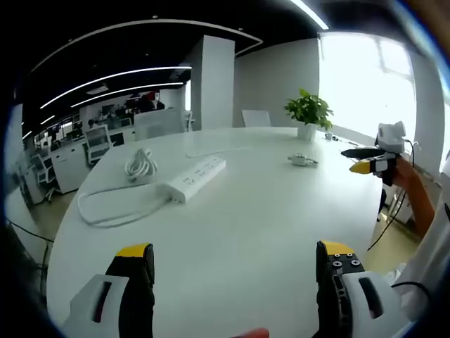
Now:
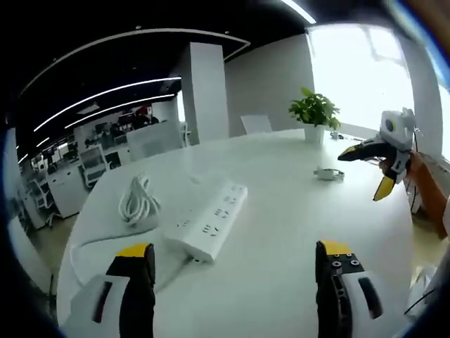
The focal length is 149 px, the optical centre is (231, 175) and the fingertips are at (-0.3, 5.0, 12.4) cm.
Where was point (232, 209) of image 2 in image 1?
[208, 172]
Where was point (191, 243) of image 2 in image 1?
[173, 186]
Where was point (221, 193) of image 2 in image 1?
[203, 162]
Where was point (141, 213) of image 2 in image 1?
[141, 171]
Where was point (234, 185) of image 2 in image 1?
[216, 158]
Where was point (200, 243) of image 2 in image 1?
[179, 187]
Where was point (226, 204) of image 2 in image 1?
[205, 168]
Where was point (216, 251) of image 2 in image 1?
[190, 195]
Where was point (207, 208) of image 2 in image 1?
[190, 168]
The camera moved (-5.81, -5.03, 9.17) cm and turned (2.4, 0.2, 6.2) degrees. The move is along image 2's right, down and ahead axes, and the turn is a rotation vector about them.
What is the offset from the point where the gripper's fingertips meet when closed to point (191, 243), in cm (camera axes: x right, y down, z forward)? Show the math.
Same point in image 1: (173, 186)
Lens distortion: too large to triangulate
Estimated depth ≈ 19.0 cm
Right of the camera ≈ -5.7 cm
Down from the camera ≈ 9.6 cm
Offset = (right, down, depth) − fingertips = (-5.7, 9.6, 19.0) − (-0.3, 5.0, 12.4) = (-5.4, 4.6, 6.6) cm
Between the fingers? no
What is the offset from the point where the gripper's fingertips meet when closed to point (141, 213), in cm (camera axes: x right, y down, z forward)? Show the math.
Same point in image 1: (141, 171)
Lens distortion: too large to triangulate
Estimated depth ≈ 25.9 cm
Right of the camera ≈ -18.5 cm
Down from the camera ≈ 7.8 cm
Offset = (right, down, depth) − fingertips = (-18.5, 7.8, 25.9) − (-0.3, 5.0, 12.4) = (-18.2, 2.8, 13.5) cm
Between the fingers? no
